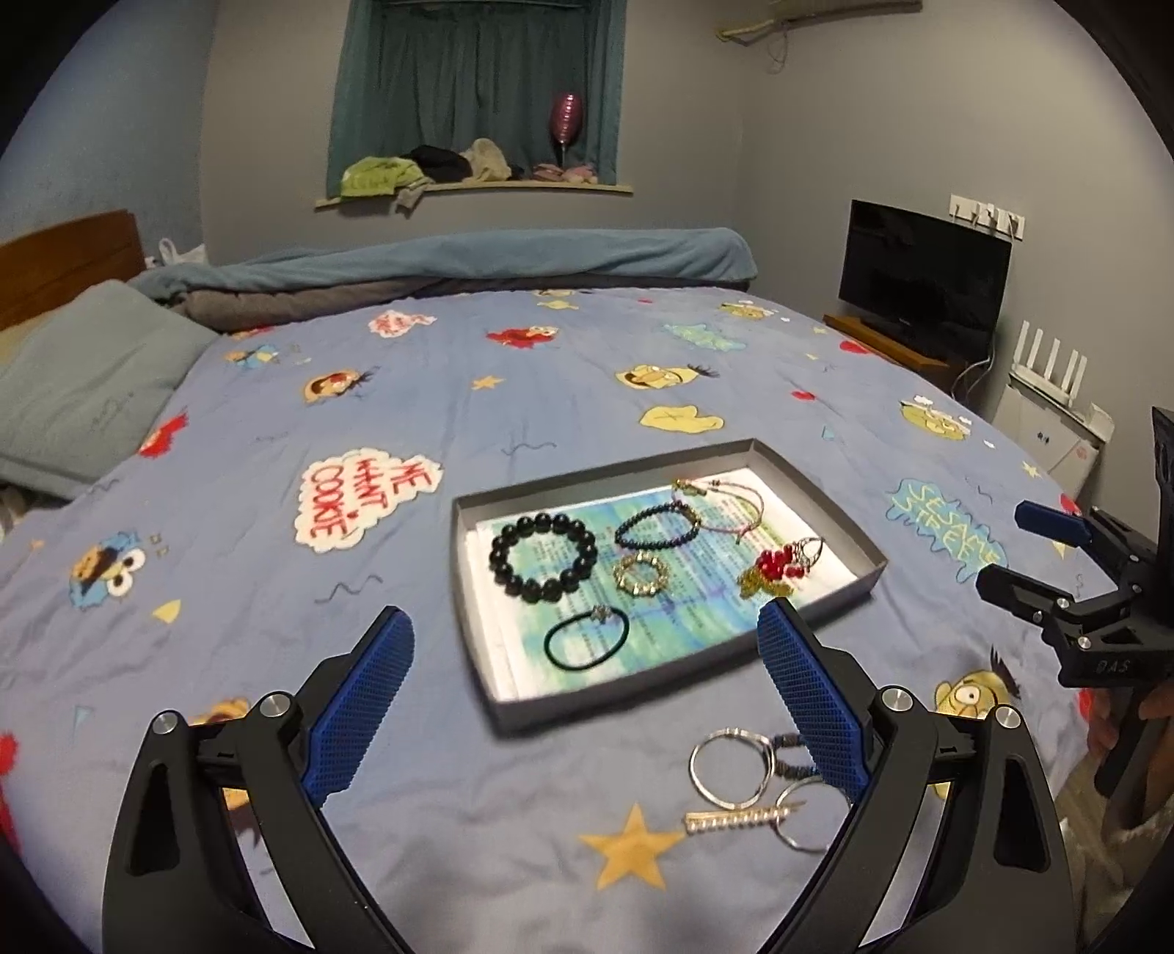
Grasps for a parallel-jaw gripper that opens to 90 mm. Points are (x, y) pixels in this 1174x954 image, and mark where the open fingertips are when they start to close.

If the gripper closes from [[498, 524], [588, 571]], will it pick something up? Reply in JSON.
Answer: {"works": false, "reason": "slips"}

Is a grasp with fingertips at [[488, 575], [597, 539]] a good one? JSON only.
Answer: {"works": true}

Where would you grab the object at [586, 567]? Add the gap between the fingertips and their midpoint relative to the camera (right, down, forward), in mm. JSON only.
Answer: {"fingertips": [[484, 558], [602, 551]], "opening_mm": 90, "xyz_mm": [-33, 54, 339]}

